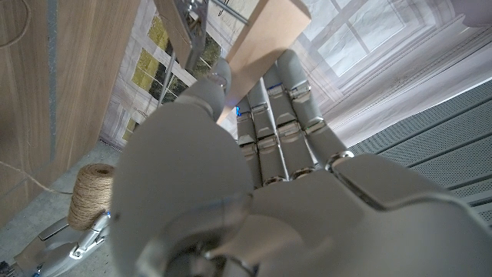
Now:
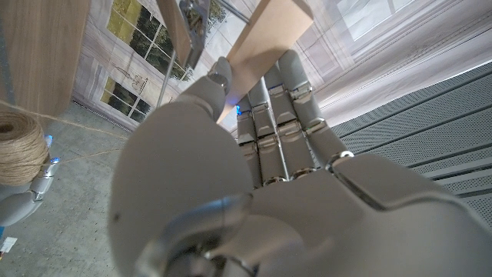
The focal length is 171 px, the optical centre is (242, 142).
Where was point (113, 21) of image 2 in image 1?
[136, 75]
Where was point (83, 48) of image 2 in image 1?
[112, 97]
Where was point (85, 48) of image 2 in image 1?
[114, 97]
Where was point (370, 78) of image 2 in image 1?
[361, 108]
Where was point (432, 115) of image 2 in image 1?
[446, 139]
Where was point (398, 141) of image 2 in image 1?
[414, 168]
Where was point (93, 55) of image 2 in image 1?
[119, 101]
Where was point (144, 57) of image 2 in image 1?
[159, 100]
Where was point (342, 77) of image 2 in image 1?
[334, 108]
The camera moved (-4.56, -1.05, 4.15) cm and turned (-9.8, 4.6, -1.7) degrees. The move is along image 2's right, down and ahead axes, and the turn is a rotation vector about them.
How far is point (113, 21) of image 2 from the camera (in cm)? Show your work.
Match in image 1: (136, 75)
Lens distortion: small, but non-square pixels can throw off triangulation
Depth by eye ≈ 53.4 cm
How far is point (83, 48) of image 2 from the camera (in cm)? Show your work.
Match in image 1: (112, 97)
Lens distortion: small, but non-square pixels can throw off triangulation
Depth by eye ≈ 61.5 cm
